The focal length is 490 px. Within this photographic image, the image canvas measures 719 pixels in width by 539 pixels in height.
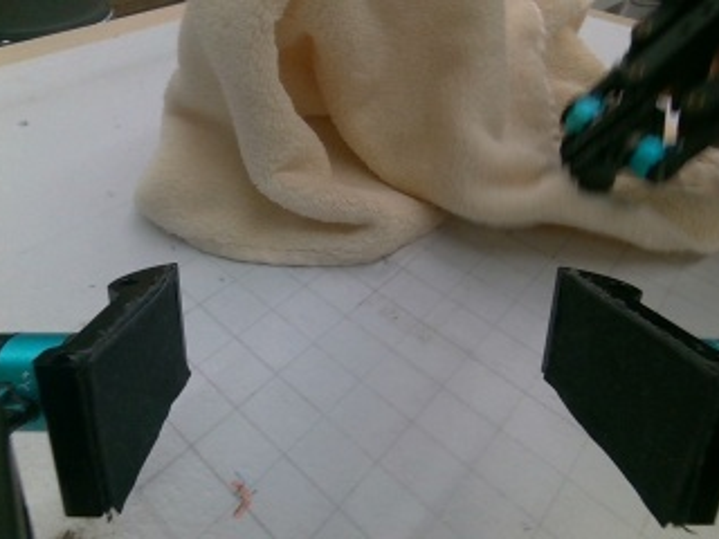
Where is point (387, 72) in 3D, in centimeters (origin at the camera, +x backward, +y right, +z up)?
(-22.0, 1.2, 8.8)

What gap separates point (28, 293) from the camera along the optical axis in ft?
0.634

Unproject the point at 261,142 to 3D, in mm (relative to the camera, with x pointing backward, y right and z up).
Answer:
(-194, -40, 51)

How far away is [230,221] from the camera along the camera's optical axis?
22.1 centimetres

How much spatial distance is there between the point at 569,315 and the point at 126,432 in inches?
3.17

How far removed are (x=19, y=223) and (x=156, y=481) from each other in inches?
6.06

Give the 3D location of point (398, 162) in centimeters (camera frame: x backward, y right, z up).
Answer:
(-23.6, 1.8, 5.1)

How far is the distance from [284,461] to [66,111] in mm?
274

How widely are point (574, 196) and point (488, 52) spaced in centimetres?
7.3

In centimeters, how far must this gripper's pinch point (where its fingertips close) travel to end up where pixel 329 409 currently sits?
7.3

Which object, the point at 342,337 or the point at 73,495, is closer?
the point at 73,495

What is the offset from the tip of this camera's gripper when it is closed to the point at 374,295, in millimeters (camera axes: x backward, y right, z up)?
(-100, 6, -4)

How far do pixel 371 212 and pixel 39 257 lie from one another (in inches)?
6.00

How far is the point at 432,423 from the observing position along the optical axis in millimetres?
174

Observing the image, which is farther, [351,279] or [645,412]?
[351,279]

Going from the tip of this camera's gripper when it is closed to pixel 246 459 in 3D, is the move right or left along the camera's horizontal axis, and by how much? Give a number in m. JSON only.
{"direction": "left", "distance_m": 0.037}

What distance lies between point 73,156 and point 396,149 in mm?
183

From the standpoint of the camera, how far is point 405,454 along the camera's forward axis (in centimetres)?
16.5

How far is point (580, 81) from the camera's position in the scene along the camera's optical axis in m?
0.319

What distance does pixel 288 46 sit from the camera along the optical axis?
0.214 metres

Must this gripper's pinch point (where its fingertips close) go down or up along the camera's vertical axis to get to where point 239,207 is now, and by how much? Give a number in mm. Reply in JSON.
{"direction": "up", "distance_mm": 36}

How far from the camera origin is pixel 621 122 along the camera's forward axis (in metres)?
0.203

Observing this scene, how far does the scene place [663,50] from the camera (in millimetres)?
205

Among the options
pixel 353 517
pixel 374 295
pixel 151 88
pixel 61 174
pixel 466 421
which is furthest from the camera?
pixel 151 88

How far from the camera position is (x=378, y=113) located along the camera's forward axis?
0.228 metres

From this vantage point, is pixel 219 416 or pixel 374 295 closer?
pixel 219 416

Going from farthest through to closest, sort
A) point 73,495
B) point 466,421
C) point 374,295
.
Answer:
point 374,295 → point 466,421 → point 73,495
